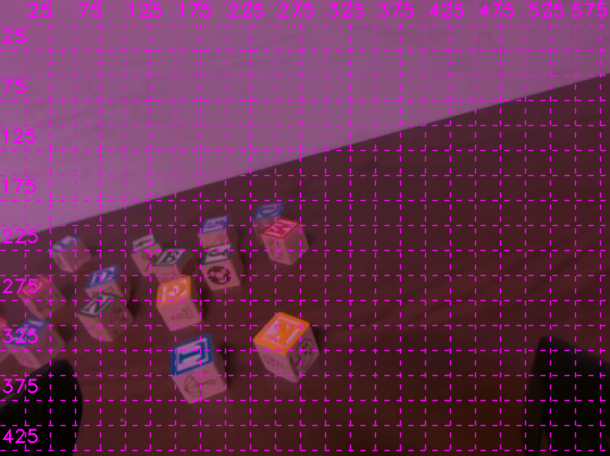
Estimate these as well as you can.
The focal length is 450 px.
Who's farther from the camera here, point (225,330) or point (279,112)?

Point (279,112), by depth.

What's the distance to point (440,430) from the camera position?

It's roughly 25.1 centimeters from the lens.

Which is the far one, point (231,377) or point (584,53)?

Looks like point (584,53).

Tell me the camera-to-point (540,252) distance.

It's about 35.1 centimeters away.

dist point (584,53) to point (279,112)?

That's roughly 41.4 centimeters.

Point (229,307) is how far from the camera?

Looks like 38.6 centimeters.

